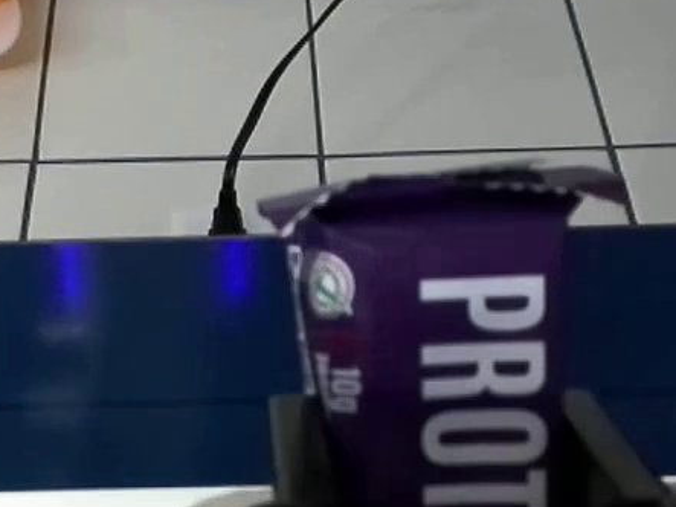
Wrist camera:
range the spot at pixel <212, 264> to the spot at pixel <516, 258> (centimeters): 15
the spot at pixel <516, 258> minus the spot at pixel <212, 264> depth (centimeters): -14
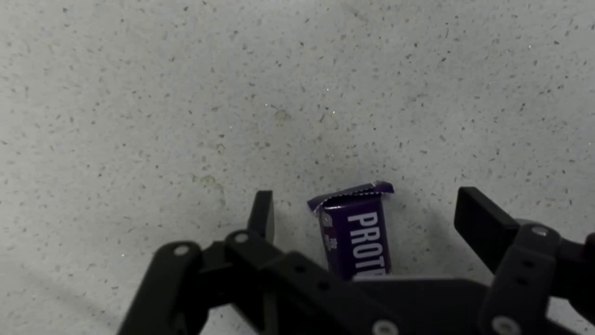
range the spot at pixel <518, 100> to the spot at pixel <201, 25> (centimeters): 19
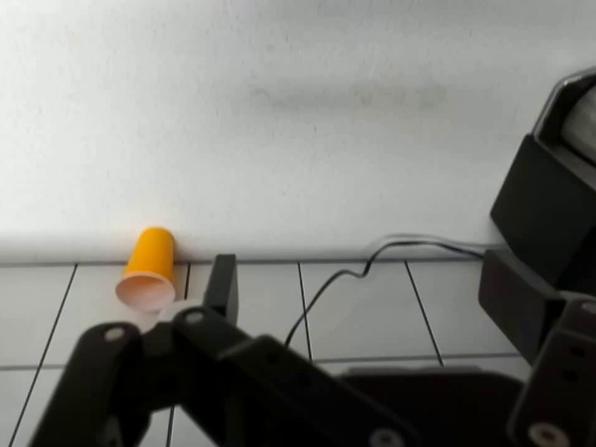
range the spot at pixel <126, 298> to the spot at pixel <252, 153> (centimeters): 30
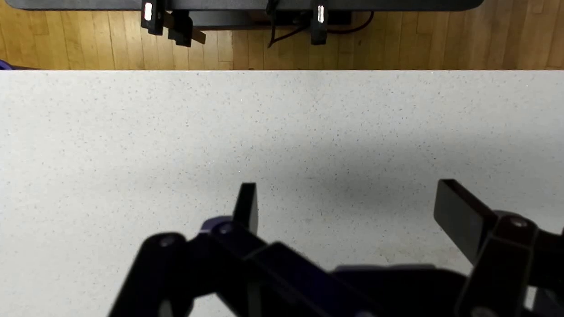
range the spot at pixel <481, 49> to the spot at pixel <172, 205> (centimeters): 132
